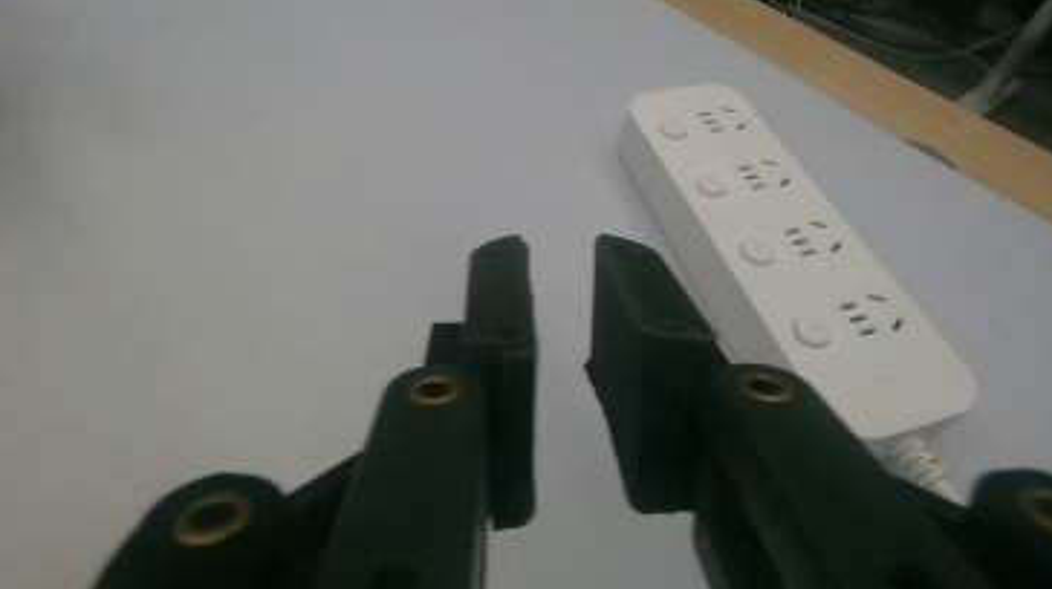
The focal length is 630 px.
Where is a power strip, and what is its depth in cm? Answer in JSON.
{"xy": [807, 310], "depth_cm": 25.3}
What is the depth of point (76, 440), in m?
0.236
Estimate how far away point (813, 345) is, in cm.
24.1
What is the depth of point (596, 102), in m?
0.383
